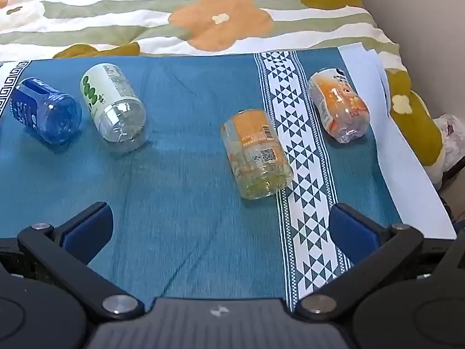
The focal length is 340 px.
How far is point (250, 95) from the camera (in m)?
0.474
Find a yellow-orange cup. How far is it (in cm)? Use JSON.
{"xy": [255, 153], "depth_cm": 33.7}
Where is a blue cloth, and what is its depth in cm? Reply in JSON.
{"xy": [177, 192], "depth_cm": 37.3}
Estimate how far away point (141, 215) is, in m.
0.351
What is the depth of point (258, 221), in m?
0.351
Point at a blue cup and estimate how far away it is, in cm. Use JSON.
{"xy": [46, 110], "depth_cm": 37.2}
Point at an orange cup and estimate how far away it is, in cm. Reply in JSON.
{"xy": [338, 104], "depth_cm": 39.1}
